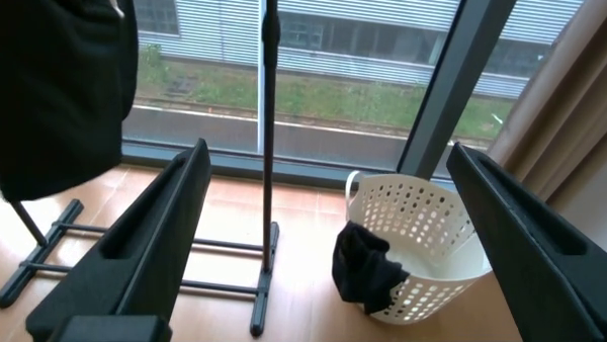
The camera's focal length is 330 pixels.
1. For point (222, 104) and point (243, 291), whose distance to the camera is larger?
point (222, 104)
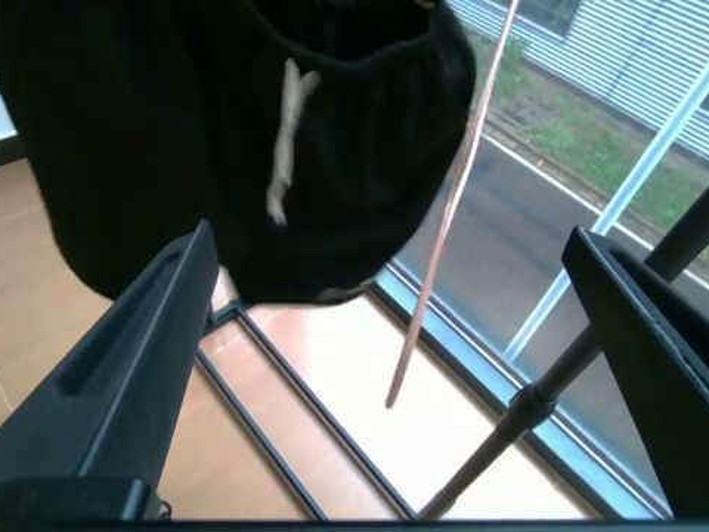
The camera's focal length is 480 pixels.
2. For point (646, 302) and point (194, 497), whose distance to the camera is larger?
point (194, 497)
